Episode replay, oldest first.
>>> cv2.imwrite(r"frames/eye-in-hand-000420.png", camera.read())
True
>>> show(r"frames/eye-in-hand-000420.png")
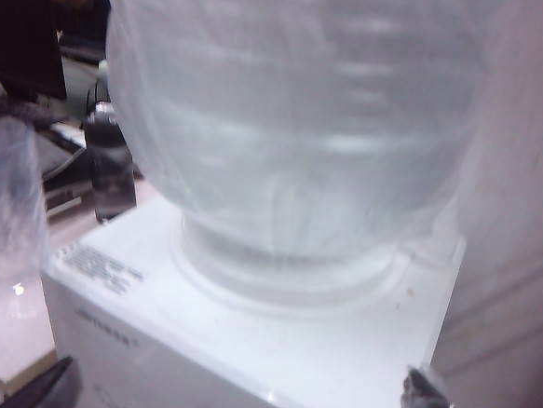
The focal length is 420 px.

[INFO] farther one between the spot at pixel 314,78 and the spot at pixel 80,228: spot at pixel 80,228
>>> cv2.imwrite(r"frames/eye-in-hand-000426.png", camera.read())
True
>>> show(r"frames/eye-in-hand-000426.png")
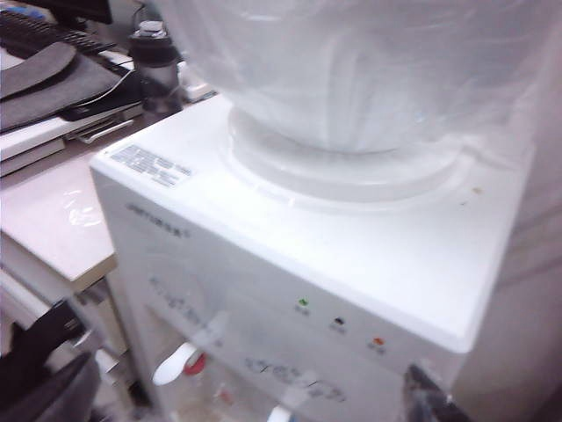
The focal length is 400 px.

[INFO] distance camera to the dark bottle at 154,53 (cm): 65
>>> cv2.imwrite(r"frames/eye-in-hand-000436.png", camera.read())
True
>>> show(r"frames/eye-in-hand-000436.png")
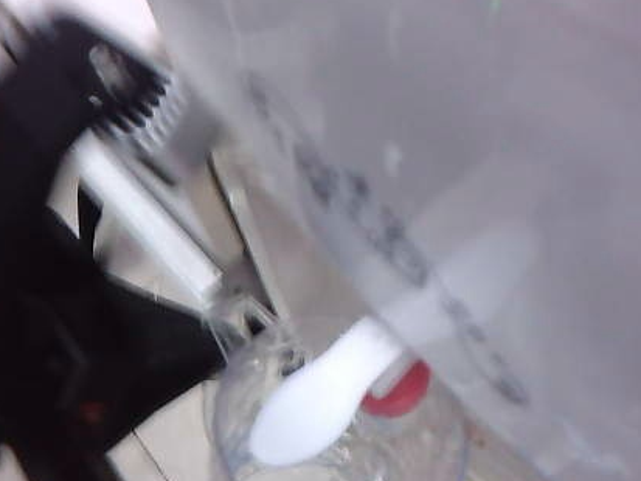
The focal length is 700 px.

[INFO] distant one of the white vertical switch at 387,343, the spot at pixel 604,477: white vertical switch at 387,343
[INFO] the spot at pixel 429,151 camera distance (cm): 10
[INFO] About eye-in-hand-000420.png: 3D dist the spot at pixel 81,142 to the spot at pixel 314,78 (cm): 88
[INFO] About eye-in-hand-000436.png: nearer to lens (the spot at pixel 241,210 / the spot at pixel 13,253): spot at pixel 13,253
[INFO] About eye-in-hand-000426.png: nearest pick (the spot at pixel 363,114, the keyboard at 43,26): spot at pixel 363,114
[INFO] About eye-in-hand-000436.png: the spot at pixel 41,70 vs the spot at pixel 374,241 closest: spot at pixel 374,241
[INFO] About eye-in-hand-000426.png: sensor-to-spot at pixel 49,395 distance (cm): 8
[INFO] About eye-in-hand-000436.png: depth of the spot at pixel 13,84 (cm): 18
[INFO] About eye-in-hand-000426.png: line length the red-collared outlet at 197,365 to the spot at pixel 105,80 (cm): 61
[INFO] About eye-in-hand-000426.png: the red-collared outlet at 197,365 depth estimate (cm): 38
